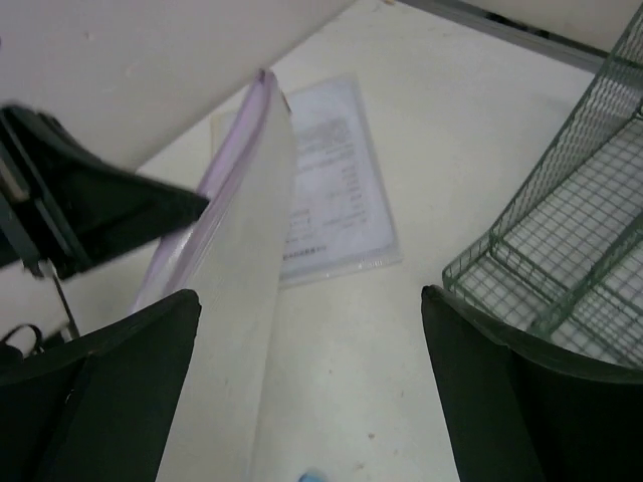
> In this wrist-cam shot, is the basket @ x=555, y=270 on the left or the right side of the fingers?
right
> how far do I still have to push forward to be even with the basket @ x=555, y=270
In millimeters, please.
143 mm
